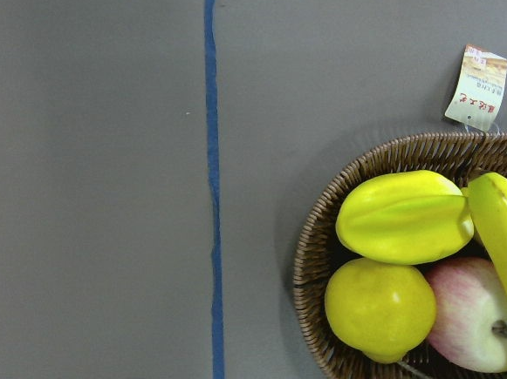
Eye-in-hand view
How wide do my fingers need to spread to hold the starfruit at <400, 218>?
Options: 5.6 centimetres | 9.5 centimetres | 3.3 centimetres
9.5 centimetres
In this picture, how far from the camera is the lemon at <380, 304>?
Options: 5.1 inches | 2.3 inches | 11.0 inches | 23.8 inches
11.0 inches
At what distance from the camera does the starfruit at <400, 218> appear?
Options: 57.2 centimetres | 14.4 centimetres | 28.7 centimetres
28.7 centimetres
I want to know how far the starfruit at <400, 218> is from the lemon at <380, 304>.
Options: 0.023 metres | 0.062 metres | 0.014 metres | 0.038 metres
0.062 metres
